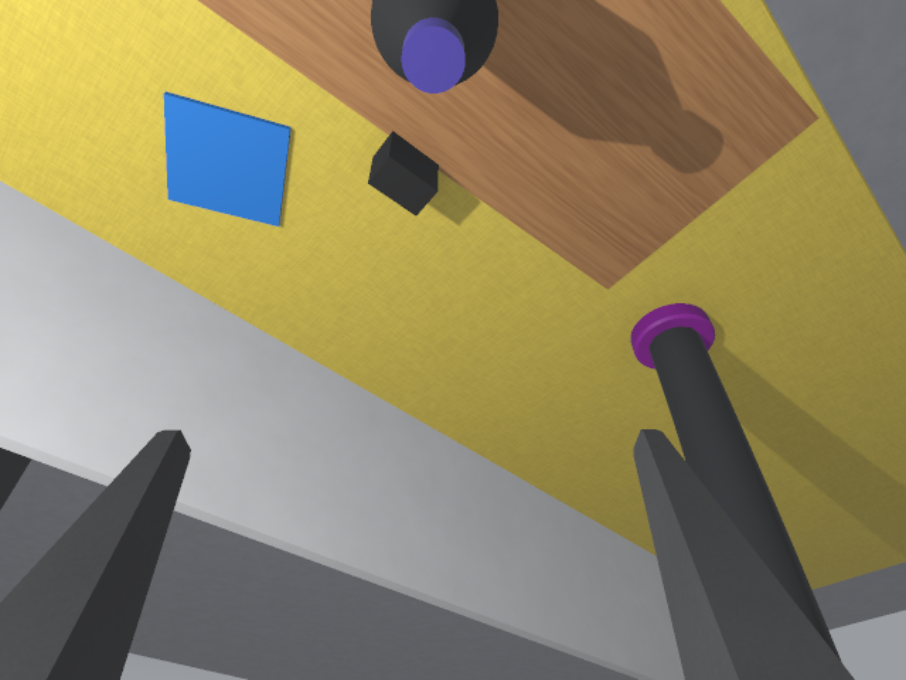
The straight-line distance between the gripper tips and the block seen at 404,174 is 38.9 centimetres.
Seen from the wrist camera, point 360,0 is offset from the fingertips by 5.7 centimetres to the left.
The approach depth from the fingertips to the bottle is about 21.6 centimetres.
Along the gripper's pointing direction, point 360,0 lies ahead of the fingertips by 41.0 centimetres.
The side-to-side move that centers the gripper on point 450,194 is 0.9 centimetres to the right.
